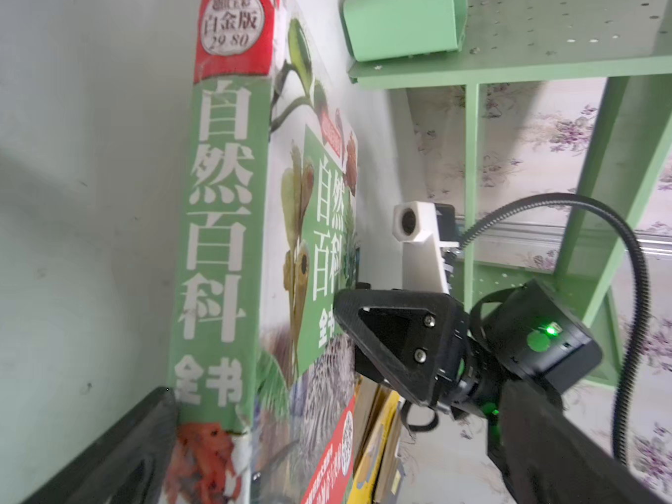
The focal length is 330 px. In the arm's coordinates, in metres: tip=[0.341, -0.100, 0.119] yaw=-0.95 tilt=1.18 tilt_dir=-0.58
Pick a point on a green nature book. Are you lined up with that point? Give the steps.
Green nature book: at (261, 380)
Going straight down, the gripper lands at: (268, 384)
Offset right in the image ≈ -0.005 m
Offset up in the image ≈ 0.005 m
Image right, in the arm's axes = (cos(yaw), sin(yaw)) = (cos(-0.95), sin(-0.95)) = (0.582, -0.813)
Image up, in the arm's axes = (-sin(yaw), cos(yaw)) = (0.813, 0.582)
Move = offset right × image right + offset up × image up = -0.005 × (0.582, -0.813) + 0.005 × (0.813, 0.582) = (0.001, 0.007) m
Target = tip + move = (0.341, -0.100) + (0.001, 0.007) = (0.342, -0.093) m
Distance to move = √(0.001² + 0.007²) = 0.007 m
Lined up (within 0.02 m)? 0.007 < 0.02, so yes
